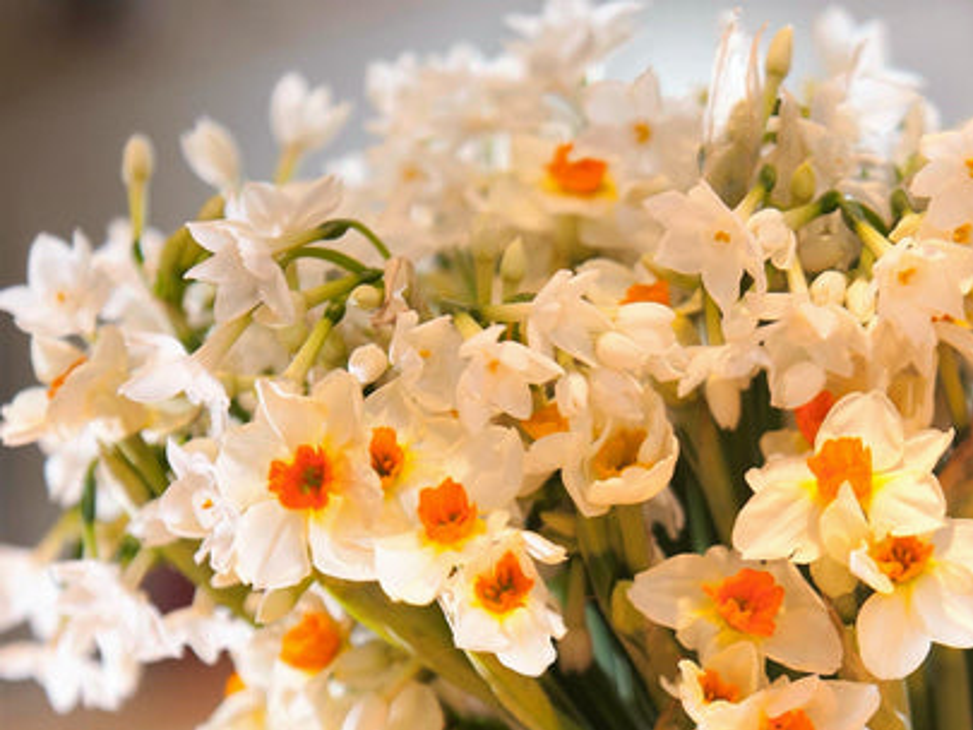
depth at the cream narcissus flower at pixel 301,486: 57 centimeters
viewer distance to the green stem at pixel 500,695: 61 centimeters
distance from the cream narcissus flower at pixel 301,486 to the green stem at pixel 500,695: 7 centimeters
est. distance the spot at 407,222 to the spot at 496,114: 4 centimeters
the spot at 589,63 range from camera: 69 centimeters
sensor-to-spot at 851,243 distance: 61 centimeters
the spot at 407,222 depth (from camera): 67 centimeters
